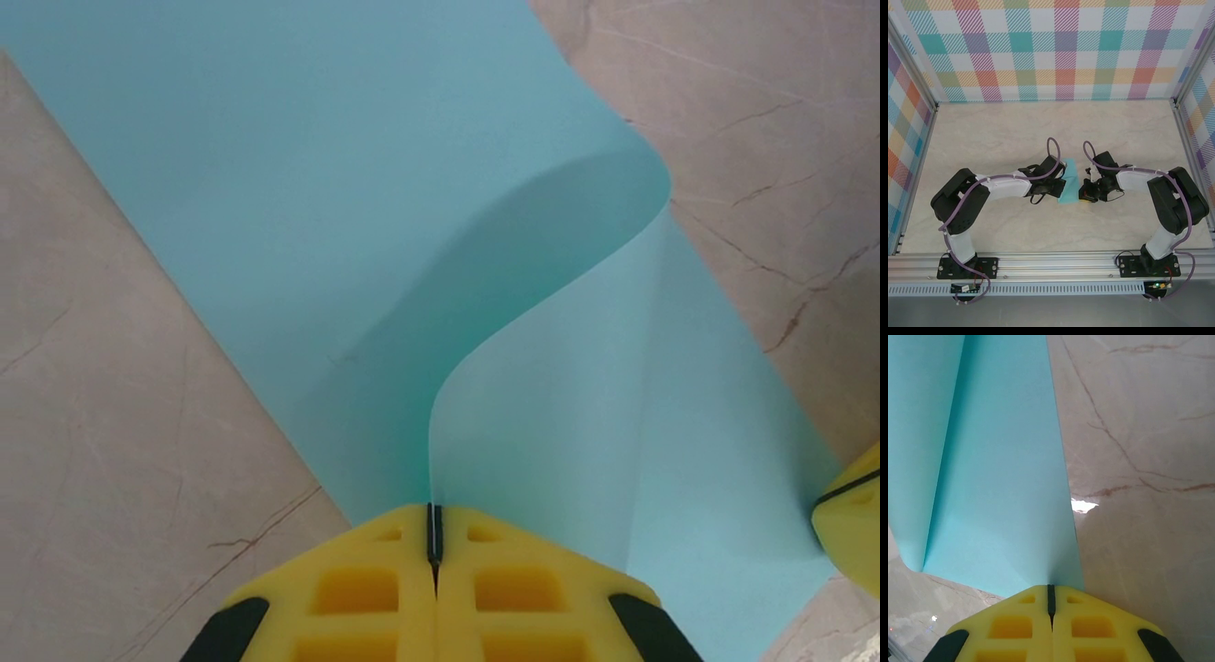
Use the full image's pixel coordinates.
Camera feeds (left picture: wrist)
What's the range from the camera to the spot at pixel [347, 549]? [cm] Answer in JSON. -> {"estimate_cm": 7.4}
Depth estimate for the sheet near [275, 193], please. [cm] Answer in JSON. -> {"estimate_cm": 10.6}
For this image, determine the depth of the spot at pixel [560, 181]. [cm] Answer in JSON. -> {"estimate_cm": 11.6}
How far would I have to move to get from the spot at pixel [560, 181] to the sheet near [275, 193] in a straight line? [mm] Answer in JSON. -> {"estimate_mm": 59}
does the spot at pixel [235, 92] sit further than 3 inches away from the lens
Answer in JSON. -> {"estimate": true}
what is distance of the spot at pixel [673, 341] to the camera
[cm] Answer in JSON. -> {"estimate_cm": 11.8}
